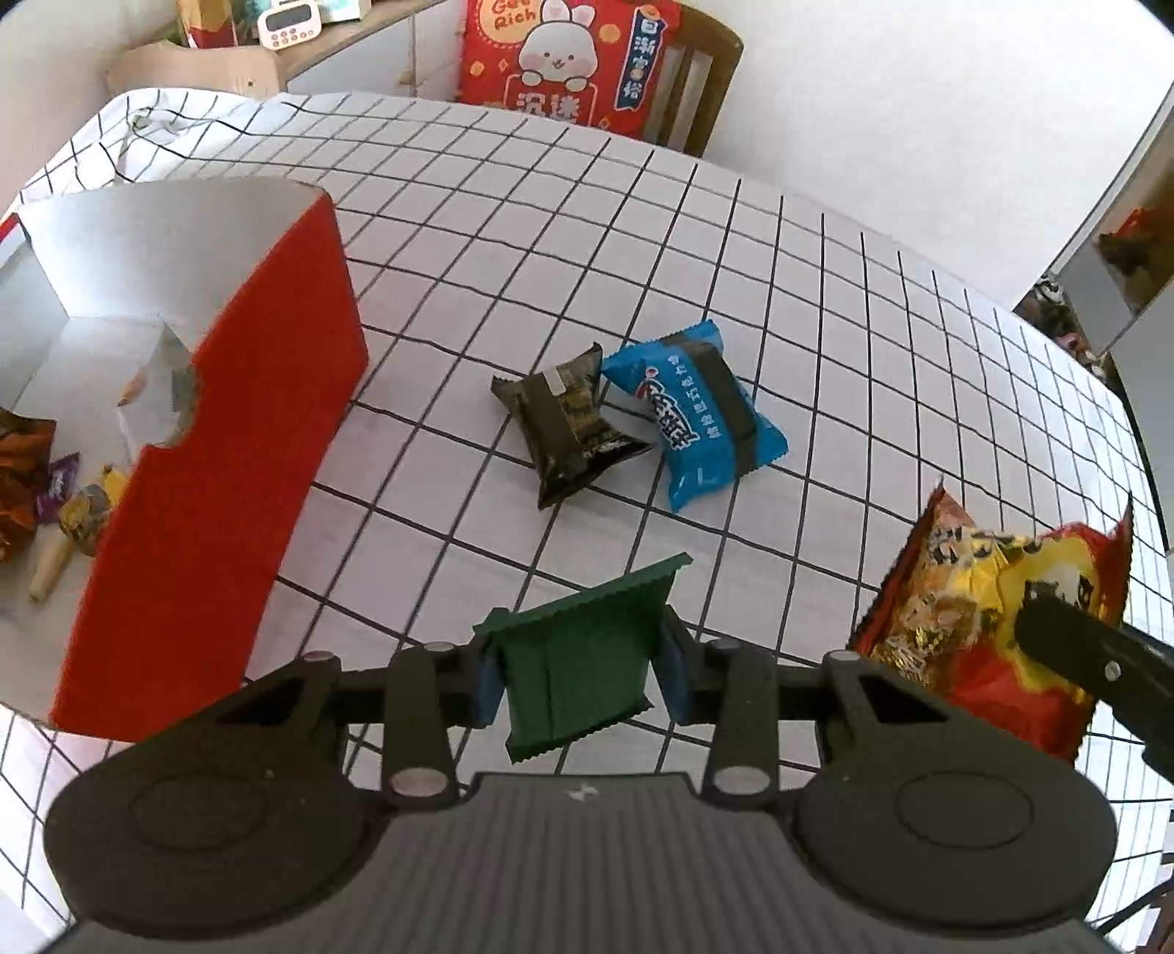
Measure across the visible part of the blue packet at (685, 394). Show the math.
Actual size ≈ 7.6 cm
Edge pixels: (657, 340), (732, 481)
Size in pixels = √((732 - 657)² + (481 - 340)²) = 160 px
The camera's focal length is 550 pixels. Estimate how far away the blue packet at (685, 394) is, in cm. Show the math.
Depth = focal length · actual size / size in pixels = 550 · 7.6 / 160 = 26.1 cm
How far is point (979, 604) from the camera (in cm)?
13.1
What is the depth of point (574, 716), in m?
0.127
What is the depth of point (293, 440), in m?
0.207
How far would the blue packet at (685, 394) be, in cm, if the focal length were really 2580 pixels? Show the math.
Depth = focal length · actual size / size in pixels = 2580 · 7.6 / 160 = 122.5 cm
